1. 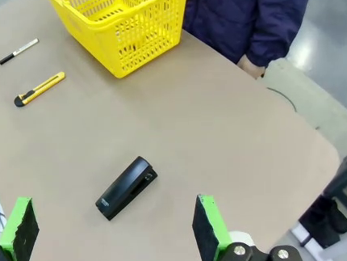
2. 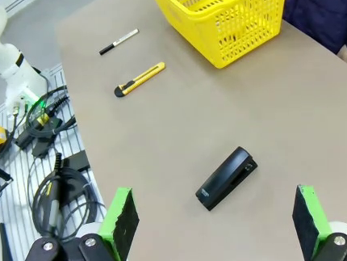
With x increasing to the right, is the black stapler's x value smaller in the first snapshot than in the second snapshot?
yes
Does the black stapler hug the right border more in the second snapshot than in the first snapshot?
yes
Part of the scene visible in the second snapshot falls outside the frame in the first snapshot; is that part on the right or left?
left
